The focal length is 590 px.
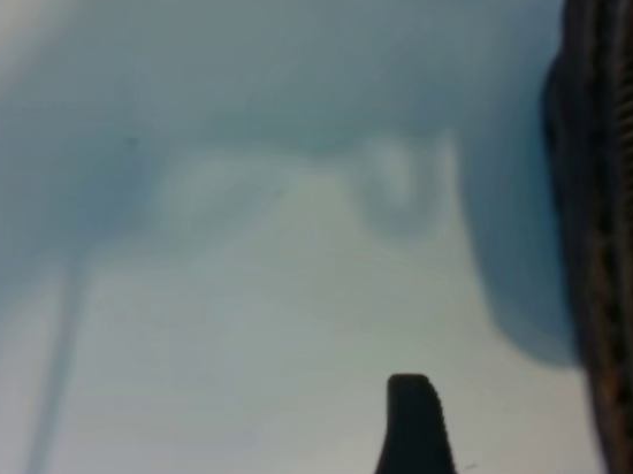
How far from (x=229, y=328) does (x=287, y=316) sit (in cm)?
1.7

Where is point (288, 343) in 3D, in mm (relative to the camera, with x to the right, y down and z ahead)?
(-8, 31, 174)

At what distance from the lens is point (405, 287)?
6.82 inches

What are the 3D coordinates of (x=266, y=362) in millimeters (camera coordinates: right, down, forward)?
(-15, 37, 176)

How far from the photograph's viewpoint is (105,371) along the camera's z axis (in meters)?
0.175

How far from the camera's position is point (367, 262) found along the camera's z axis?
17.3cm

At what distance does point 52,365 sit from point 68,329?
0.011m

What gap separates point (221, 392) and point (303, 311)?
0.112 ft

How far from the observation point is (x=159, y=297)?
0.174m

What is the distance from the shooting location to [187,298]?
6.85 inches

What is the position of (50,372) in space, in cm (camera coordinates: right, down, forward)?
(-7.8, 3.9, 17.4)

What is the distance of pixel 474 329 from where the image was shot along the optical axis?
0.176 m

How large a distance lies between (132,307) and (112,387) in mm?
24

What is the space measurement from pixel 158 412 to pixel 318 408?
4.7 centimetres

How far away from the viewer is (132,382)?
17.5cm

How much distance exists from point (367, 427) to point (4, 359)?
0.107 meters

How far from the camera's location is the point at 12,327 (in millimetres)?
174

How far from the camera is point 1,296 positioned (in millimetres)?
173
